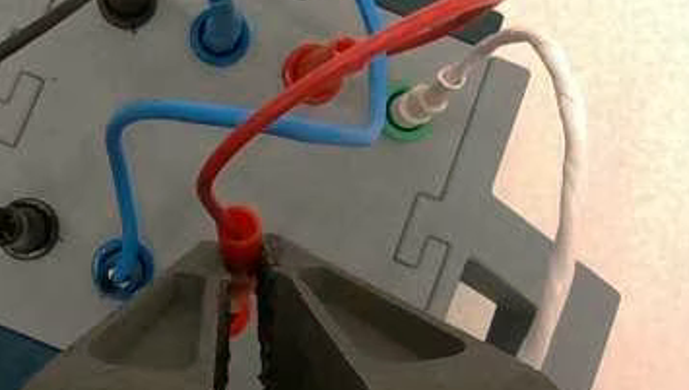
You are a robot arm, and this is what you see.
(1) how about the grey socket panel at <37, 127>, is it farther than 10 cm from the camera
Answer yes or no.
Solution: yes
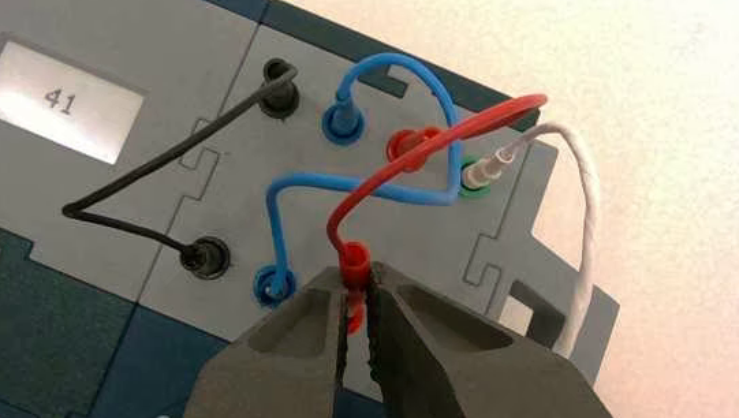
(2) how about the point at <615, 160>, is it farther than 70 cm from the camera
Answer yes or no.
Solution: no
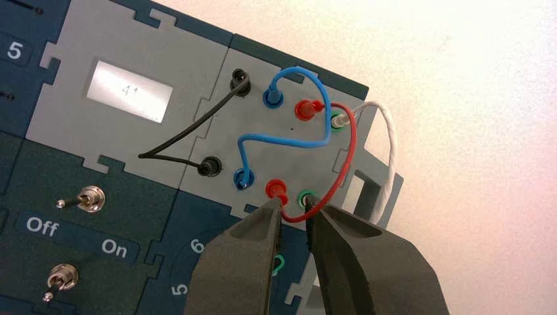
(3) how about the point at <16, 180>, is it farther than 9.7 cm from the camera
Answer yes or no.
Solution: yes
